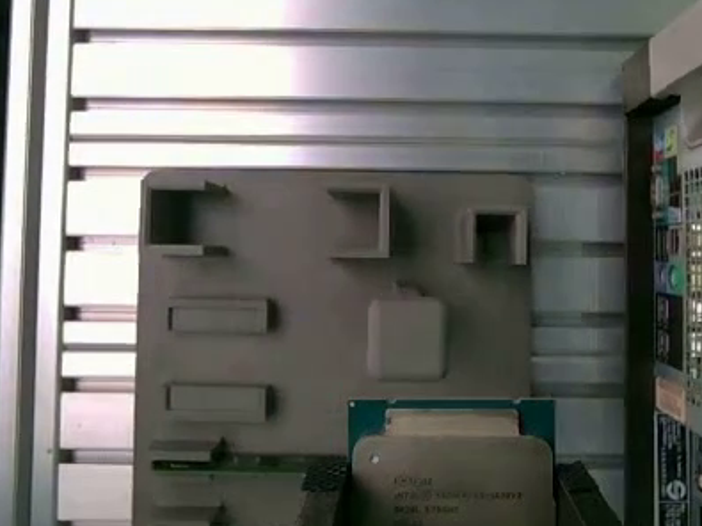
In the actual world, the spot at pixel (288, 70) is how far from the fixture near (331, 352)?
6 in
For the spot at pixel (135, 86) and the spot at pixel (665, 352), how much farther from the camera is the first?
2 in
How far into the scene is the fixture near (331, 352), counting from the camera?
16 in
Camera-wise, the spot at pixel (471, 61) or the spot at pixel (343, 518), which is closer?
the spot at pixel (343, 518)
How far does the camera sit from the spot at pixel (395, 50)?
16 in
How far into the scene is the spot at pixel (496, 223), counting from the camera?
14 in
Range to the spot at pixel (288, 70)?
16 in
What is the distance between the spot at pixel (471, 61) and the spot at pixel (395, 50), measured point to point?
2 in
